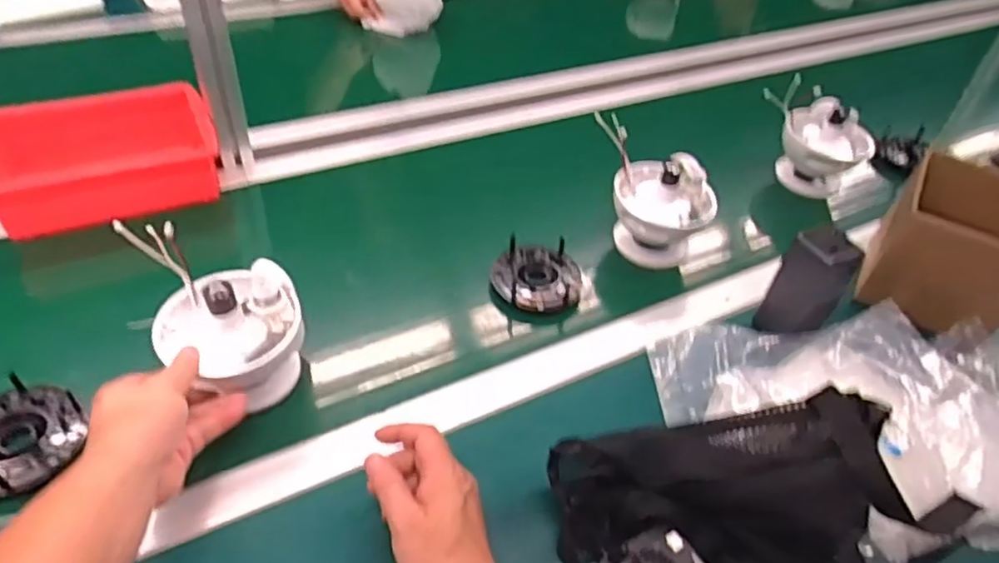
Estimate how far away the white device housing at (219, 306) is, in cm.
59.3
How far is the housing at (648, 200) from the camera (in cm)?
77.6
